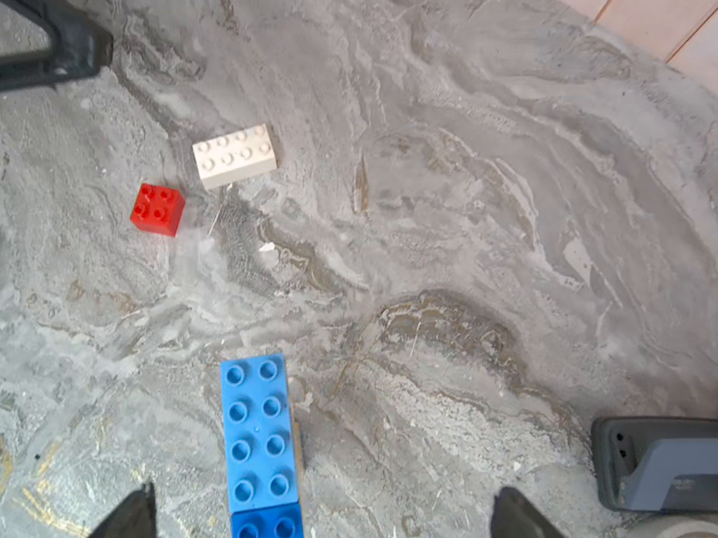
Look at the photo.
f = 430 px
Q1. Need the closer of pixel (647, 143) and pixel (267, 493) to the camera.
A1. Pixel (267, 493).

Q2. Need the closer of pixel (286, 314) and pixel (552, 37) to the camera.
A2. Pixel (286, 314).

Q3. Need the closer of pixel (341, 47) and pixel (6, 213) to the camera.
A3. Pixel (6, 213).

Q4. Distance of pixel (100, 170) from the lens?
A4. About 14.3 inches.

